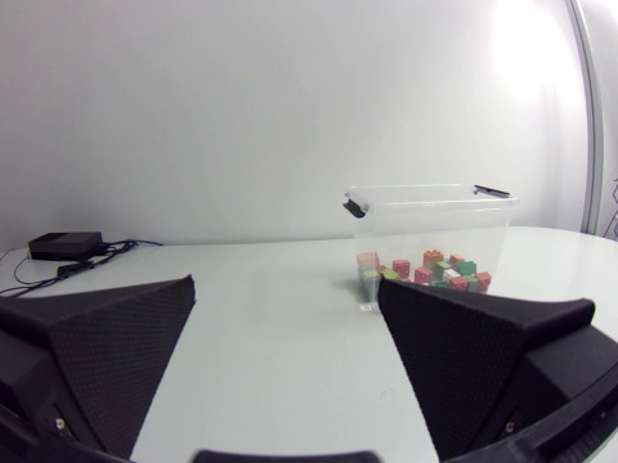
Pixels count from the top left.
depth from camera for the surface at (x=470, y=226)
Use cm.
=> 40.0 centimeters.
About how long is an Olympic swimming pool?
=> An Olympic swimming pool is 50 meters long.
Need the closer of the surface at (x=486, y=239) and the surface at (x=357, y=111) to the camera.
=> The surface at (x=486, y=239).
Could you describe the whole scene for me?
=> A clear plastic bin holding colorful toy bricks sits on a white table, toward the right. A dark box with some cables lies at the far left, and a plain white wall or panel stands behind the table. Two black gripper fingers reach in from the lower corners.
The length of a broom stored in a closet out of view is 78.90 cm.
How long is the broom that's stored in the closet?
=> The broom is 78.90 cm long.
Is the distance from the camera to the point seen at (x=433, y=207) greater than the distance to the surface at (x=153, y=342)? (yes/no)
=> Yes.
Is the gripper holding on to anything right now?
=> No, the gripper's fingers are open with nothing between them.
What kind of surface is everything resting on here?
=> Everything is resting on a smooth, white tabletop.
